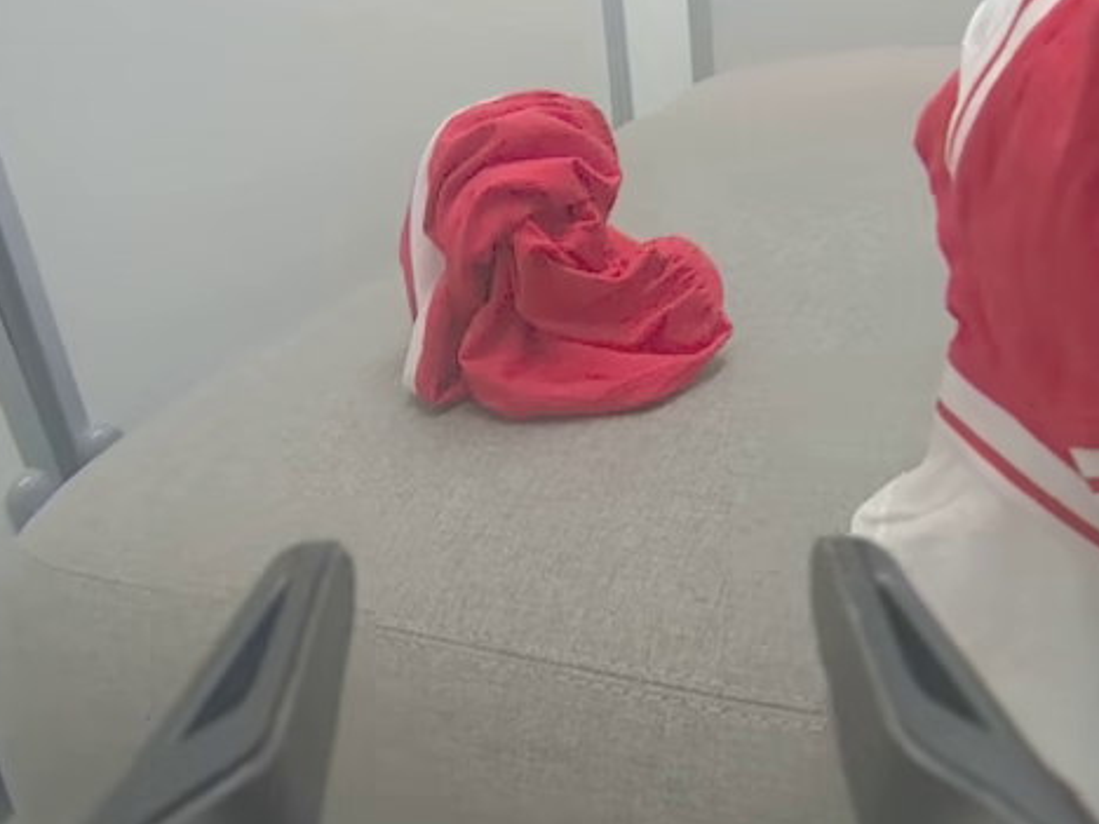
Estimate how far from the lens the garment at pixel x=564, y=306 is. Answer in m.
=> 0.452 m
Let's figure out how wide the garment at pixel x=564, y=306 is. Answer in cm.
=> 12.5 cm
